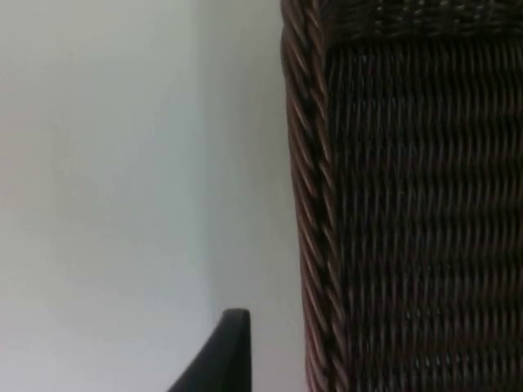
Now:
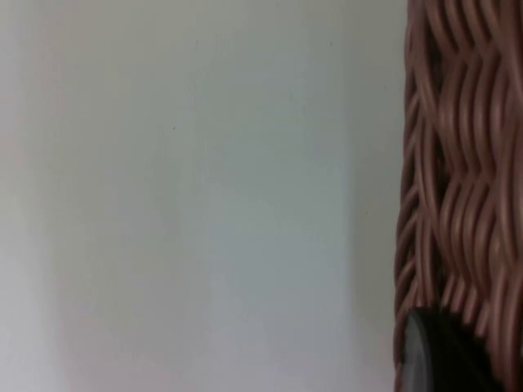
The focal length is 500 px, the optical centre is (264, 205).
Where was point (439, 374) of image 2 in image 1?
on the gripper
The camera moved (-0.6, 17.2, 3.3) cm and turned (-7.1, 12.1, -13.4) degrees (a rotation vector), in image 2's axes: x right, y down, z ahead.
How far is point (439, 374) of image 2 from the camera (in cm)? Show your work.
Same point in image 1: it moves with the camera, so can't triangulate
Depth by eye ≈ 11.0 cm
